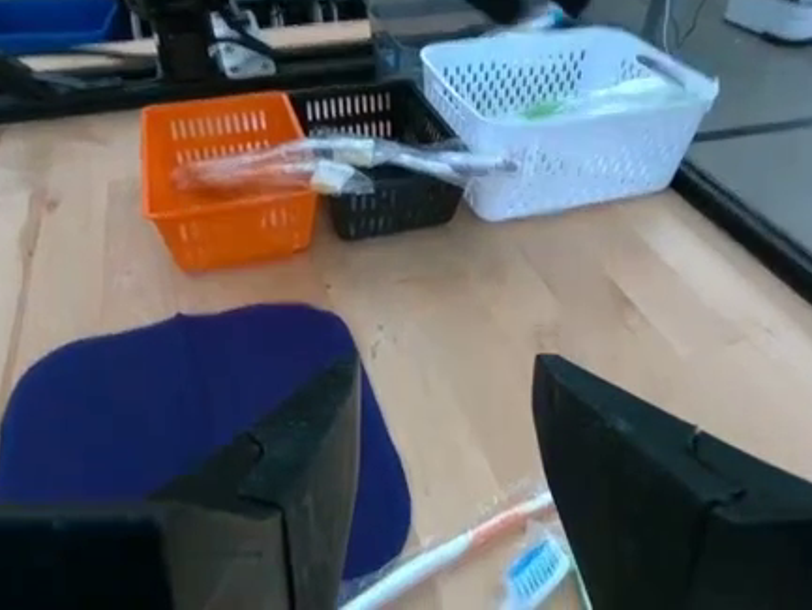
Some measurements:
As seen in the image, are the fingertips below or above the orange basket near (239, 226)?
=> Below
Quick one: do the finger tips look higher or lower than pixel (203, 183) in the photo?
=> Lower
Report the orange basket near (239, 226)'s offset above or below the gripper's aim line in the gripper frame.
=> 2.0 inches down
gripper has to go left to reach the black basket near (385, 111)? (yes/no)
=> Yes
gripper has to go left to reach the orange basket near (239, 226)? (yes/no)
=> Yes
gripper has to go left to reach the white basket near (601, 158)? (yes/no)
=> No
